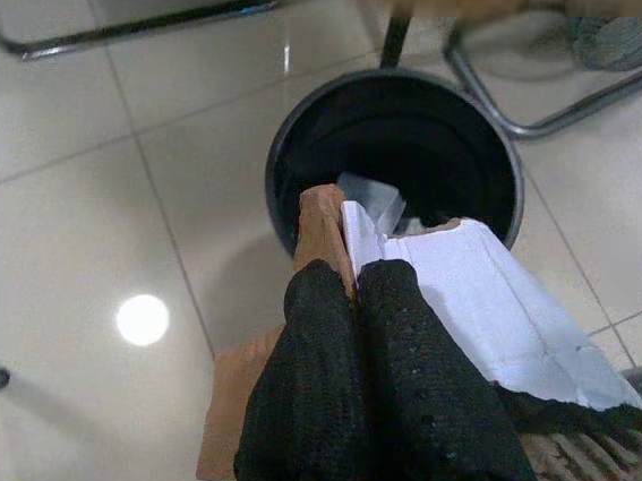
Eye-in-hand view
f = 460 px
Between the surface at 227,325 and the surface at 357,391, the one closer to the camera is the surface at 357,391.
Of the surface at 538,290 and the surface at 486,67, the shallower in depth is the surface at 538,290.
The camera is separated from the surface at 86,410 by 63.9 centimetres.
